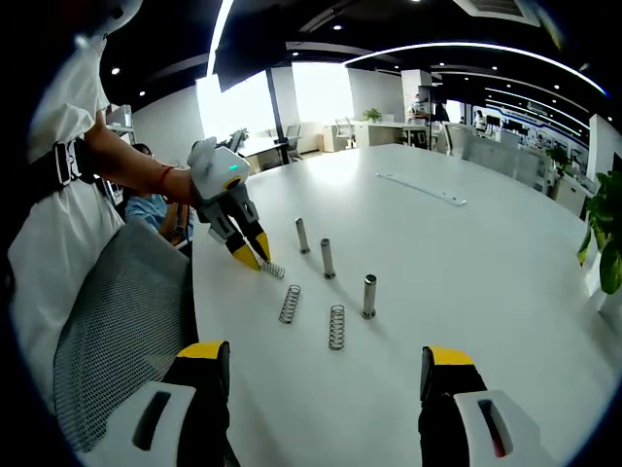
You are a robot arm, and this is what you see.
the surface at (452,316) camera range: 200 millimeters
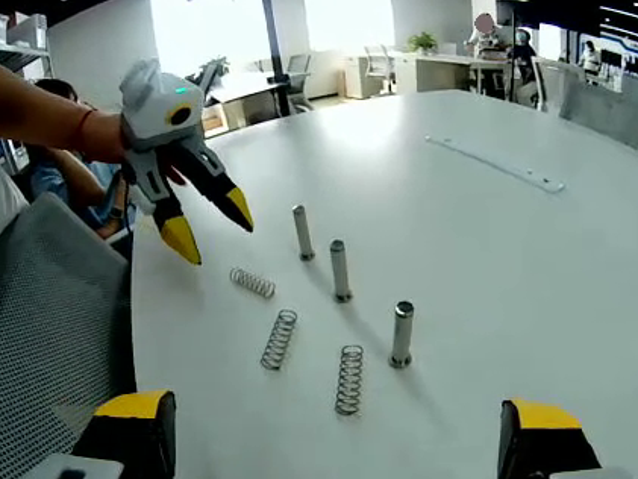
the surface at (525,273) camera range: 273 millimeters
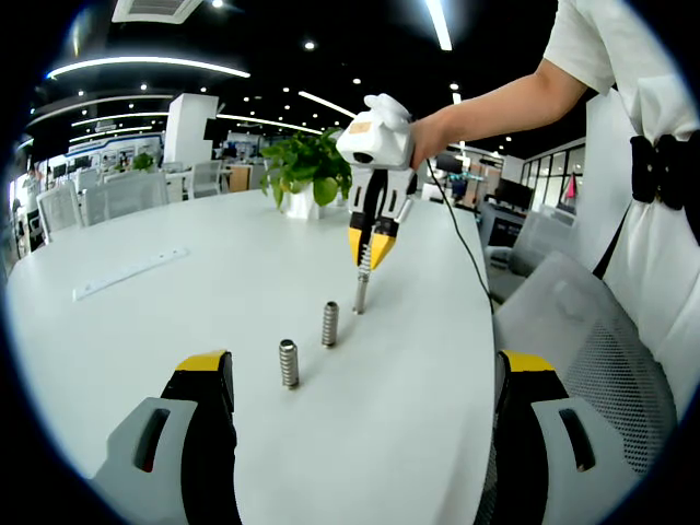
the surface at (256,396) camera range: 170 millimeters
